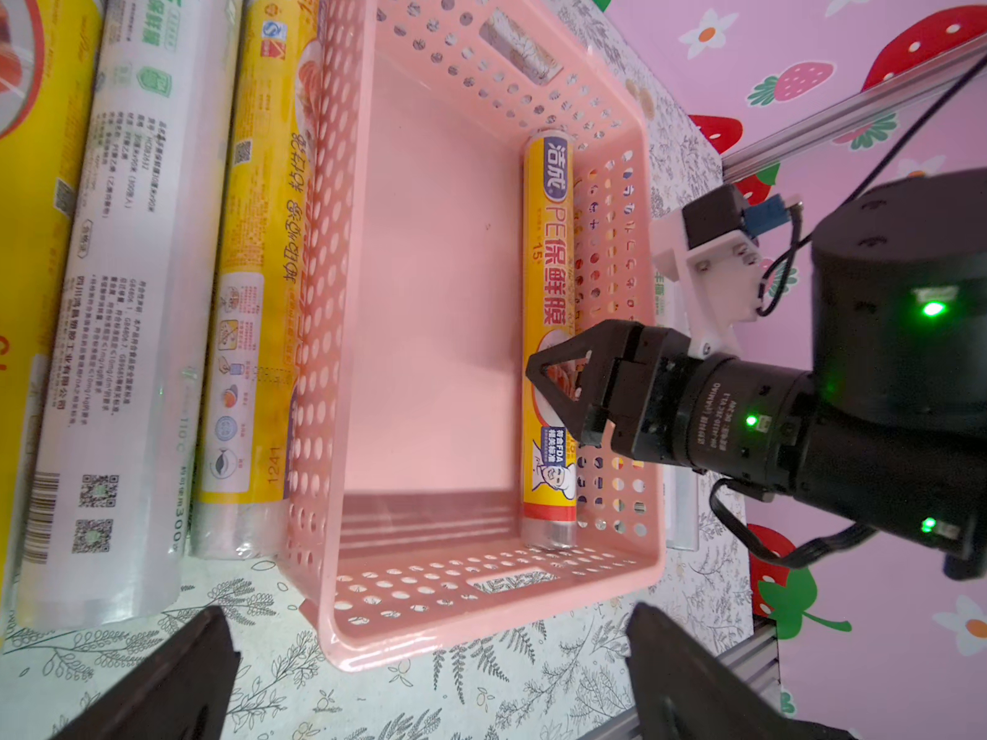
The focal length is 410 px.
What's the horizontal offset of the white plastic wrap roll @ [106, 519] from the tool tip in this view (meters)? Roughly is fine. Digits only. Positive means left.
0.11
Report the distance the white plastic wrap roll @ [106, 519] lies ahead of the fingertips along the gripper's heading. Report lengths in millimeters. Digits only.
42
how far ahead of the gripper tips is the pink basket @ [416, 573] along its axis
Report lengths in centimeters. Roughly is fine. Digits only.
9
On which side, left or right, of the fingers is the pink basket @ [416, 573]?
left
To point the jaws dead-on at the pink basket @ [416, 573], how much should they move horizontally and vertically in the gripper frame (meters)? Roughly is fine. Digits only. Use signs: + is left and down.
0.01, 0.10
